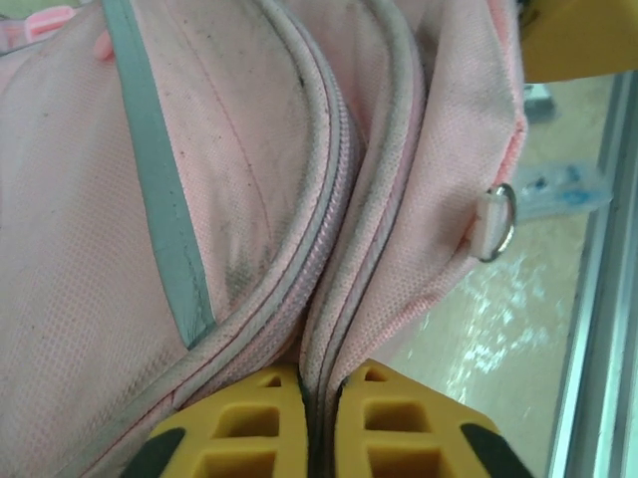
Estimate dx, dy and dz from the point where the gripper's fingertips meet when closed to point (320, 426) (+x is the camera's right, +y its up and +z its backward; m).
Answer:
(0.000, -0.003, 0.019)

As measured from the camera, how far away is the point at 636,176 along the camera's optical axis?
0.334m

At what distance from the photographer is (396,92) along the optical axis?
0.079 meters

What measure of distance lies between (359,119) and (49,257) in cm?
9.1

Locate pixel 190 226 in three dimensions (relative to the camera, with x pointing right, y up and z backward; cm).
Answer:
(-2.8, 0.2, -8.9)

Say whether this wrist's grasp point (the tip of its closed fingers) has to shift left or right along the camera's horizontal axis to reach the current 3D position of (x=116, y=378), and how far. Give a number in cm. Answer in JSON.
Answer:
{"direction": "left", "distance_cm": 4.6}

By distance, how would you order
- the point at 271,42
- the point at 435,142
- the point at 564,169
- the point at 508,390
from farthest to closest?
the point at 564,169, the point at 508,390, the point at 271,42, the point at 435,142

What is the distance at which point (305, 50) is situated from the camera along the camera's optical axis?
0.089 meters

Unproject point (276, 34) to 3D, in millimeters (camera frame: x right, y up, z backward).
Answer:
(-10, 50, -96)

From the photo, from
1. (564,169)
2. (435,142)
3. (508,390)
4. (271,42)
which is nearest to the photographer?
(435,142)

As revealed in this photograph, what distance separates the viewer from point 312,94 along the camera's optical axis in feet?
0.277

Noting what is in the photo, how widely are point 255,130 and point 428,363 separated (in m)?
0.209

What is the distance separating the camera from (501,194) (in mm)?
69

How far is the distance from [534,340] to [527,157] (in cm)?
15.4

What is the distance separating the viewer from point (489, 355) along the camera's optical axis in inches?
10.20

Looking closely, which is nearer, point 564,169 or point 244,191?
point 244,191

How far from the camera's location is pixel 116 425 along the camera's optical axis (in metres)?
0.082

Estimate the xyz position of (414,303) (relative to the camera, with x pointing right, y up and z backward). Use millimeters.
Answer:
(19, -13, -73)

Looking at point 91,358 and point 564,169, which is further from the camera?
point 564,169

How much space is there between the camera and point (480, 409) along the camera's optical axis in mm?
245

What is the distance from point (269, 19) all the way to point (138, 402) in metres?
0.095

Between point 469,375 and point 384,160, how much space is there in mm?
224

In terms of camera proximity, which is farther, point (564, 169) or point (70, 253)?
point (564, 169)

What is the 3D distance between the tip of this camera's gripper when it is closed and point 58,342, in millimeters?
65

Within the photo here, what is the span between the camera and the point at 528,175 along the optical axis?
311mm

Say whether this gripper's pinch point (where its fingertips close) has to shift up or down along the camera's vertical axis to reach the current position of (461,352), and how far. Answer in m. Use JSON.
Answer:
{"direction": "down", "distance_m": 0.043}

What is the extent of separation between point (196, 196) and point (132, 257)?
0.93 inches
